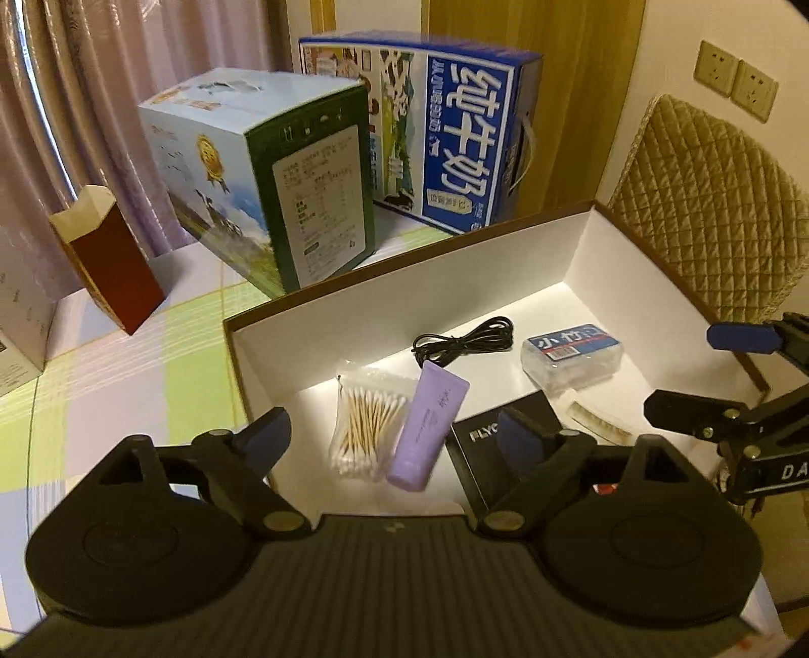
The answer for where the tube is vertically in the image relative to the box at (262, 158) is down.
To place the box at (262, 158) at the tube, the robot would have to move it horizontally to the right in the image.
